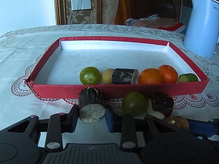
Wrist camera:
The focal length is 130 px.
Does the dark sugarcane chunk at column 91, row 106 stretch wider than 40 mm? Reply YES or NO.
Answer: NO.
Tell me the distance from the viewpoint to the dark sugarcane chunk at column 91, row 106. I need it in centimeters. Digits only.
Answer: 13.8
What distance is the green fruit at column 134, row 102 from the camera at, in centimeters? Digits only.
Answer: 15.3
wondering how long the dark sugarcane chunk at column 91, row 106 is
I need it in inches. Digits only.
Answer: 1.7
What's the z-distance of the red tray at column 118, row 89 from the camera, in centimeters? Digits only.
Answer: 16.9
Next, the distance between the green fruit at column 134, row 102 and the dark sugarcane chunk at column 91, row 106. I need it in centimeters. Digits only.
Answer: 5.5
